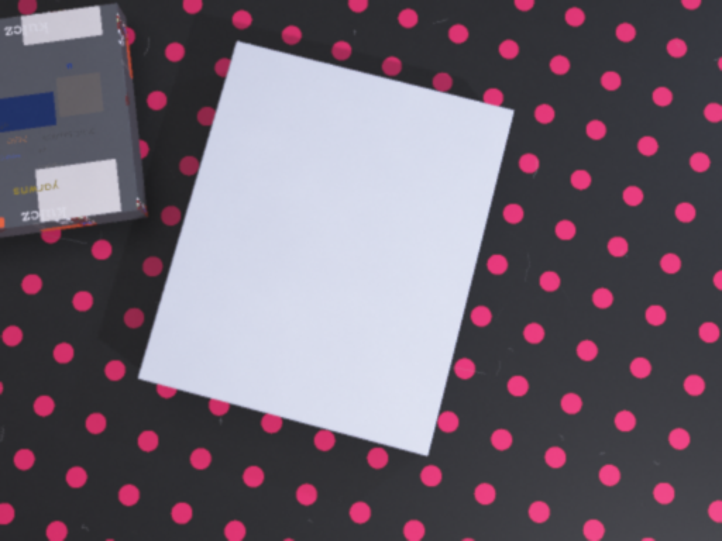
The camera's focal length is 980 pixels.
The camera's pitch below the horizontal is 82 degrees.
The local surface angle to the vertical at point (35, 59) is 90 degrees.
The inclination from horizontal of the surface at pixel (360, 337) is 0 degrees.
